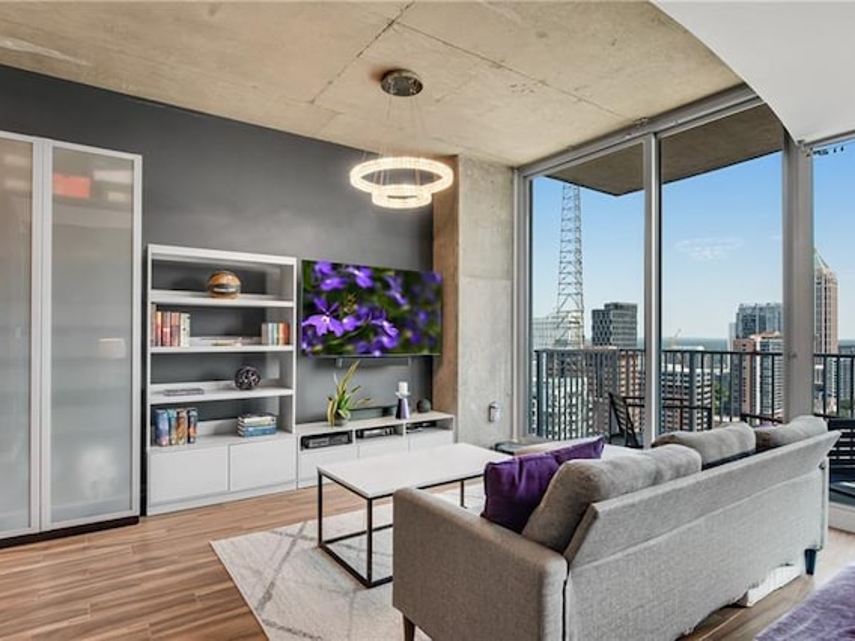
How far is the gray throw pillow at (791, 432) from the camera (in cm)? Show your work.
Opposite edges: (756, 440), (826, 422)
True size ≈ 32.5 cm
Size in pixels = √((826 − 756)² + (440 − 422)²) = 72 px
Focal length ≈ 500 px
Distance from the camera = focal length × true size / size in pixels = 500 × 32.5 / 72 = 225.7 cm
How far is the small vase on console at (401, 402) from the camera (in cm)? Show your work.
Opposite edges: (402, 381), (402, 419)
True size ≈ 35.9 cm
Size in pixels = 419 − 381 = 38 px
Distance from the camera = focal length × true size / size in pixels = 500 × 35.9 / 38 = 472.4 cm
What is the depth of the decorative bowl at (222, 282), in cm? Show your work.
Opposite edges: (207, 284), (240, 284)
True size ≈ 25.7 cm
Size in pixels = 240 − 207 = 33 px
Distance from the camera = focal length × true size / size in pixels = 500 × 25.7 / 33 = 389.4 cm
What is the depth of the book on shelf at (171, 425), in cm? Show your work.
Opposite edges: (172, 408), (172, 445)
True size ≈ 26.5 cm
Size in pixels = 445 − 408 = 37 px
Distance from the camera = focal length × true size / size in pixels = 500 × 26.5 / 37 = 358.1 cm
